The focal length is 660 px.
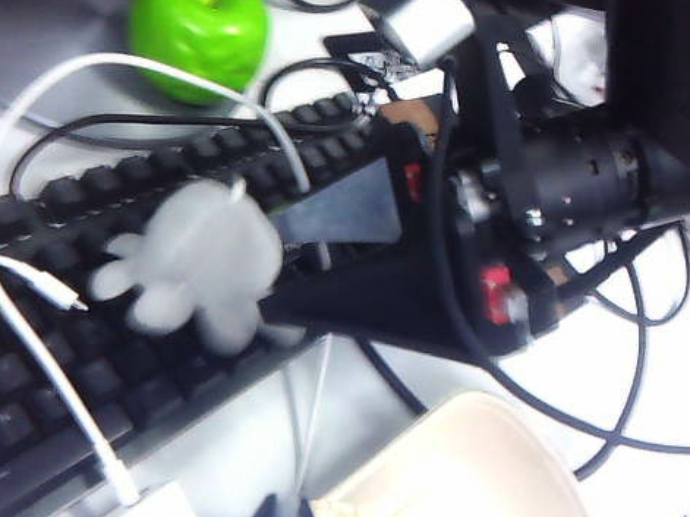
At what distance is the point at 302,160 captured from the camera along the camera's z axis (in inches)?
15.69

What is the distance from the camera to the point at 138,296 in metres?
0.306

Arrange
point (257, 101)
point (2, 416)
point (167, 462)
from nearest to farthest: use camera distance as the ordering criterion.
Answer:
point (2, 416) → point (167, 462) → point (257, 101)

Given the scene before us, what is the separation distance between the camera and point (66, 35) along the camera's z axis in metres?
0.400

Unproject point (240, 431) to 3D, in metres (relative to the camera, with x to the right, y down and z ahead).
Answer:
(-0.052, 0.086, 0.336)

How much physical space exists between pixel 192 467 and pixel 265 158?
173 millimetres

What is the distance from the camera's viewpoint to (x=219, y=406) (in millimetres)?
337

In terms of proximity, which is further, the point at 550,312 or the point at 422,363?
the point at 422,363

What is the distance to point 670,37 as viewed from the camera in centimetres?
22.9

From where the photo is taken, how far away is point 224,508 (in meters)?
0.313

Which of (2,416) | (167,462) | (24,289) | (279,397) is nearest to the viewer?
(2,416)

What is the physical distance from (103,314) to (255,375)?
78mm

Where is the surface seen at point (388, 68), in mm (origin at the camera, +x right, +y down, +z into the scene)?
(37, -161, 557)

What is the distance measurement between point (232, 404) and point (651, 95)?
0.237 metres

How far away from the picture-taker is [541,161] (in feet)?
0.830

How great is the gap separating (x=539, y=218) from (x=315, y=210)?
0.353ft

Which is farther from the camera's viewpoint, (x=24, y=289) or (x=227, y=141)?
(x=227, y=141)

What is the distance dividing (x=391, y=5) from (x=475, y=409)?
21.7 centimetres

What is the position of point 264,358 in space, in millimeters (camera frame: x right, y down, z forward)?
(-40, 49, 328)

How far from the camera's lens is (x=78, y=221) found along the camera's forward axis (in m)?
0.319

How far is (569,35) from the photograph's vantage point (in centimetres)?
71.1

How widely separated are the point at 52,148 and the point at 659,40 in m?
0.303

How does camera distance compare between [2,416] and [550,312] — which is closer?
[550,312]
